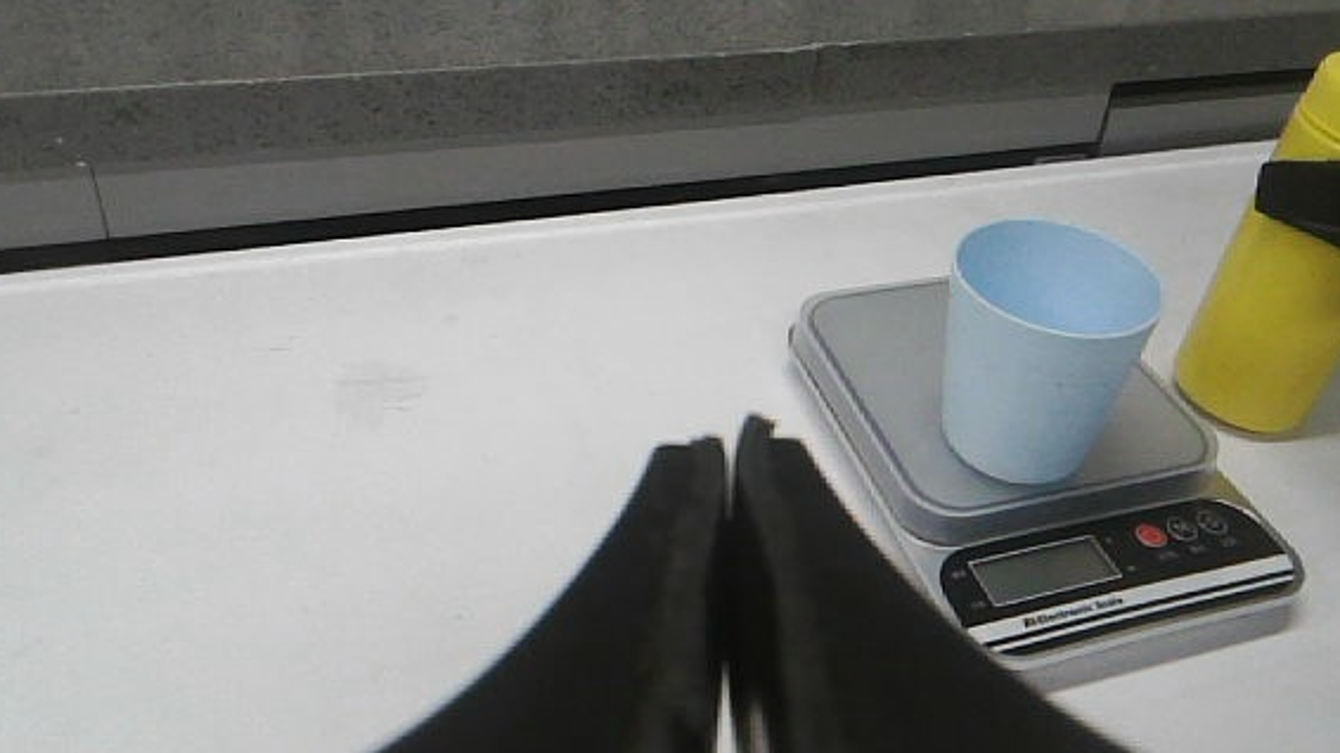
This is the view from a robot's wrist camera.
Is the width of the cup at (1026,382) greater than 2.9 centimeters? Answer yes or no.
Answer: Yes
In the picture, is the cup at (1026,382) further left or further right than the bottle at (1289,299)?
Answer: Left
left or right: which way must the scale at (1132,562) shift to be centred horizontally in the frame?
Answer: Left
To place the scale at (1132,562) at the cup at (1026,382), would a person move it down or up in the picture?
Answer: Up
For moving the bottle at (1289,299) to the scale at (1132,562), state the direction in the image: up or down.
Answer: Down
